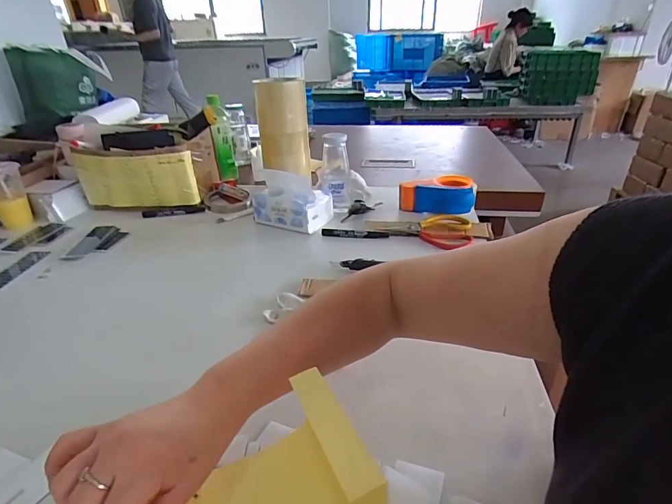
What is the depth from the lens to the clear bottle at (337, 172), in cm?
86.8
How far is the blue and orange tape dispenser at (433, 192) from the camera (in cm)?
88.8
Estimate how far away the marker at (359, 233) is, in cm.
78.9
